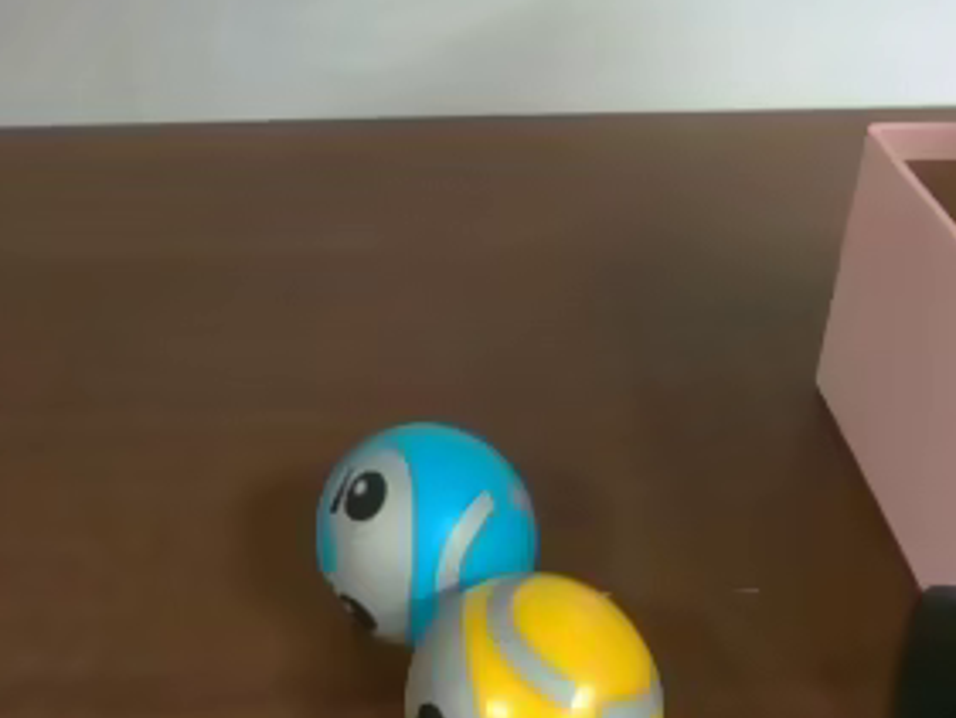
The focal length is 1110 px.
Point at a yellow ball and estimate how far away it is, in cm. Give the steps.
Pixel: (532, 678)
Opposite edges: (406, 711), (661, 711)
Span in the image = 661 − 406 = 255 px
Actual span ≈ 5.5 cm
Depth = focal length × actual span ÷ span in the image = 1110 × 5.5 ÷ 255 = 23.9 cm
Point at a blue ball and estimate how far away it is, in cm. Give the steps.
Pixel: (426, 518)
Opposite edges: (329, 577), (513, 467)
Span in the image = √((513 − 329)² + (577 − 467)²) = 214 px
Actual span ≈ 5.6 cm
Depth = focal length × actual span ÷ span in the image = 1110 × 5.6 ÷ 214 = 29.0 cm
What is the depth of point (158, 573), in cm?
33.3
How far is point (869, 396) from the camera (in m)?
0.36
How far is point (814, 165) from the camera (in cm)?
56.1
